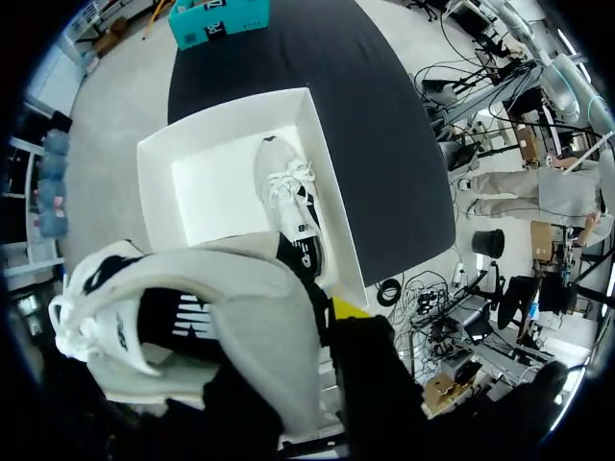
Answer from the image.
What distance is the spot at <474, 280> from the camera at? -> 146.5 cm.
Find the distance between the spot at <401, 344> and the spot at <474, 280>. -> 97.1 cm.
How far is the spot at <347, 90> from me, looking through this camera? -> 43.2 cm.
